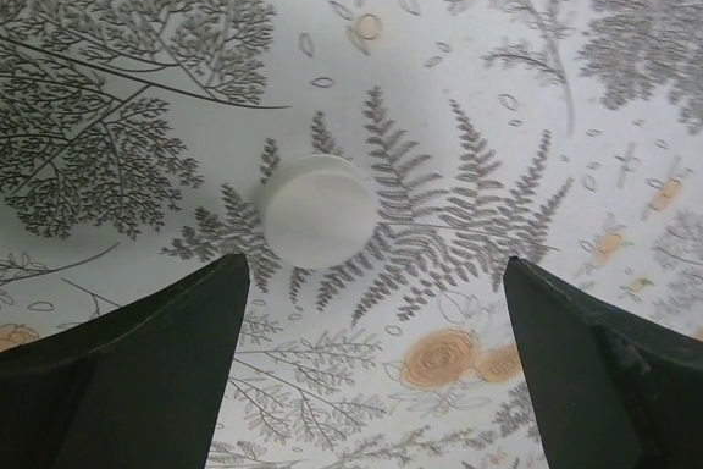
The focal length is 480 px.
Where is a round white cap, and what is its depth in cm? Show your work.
Pixel: (319, 207)
Endpoints: (263, 222), (376, 199)
Apparent size = √((376 − 263)² + (222 − 199)²) = 115 px
True size ≈ 4.0 cm
Depth = focal length × true size / apparent size = 480 × 4.0 / 115 = 16.7 cm
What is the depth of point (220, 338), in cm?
12.5
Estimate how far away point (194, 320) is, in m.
0.108
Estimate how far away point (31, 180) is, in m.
0.137
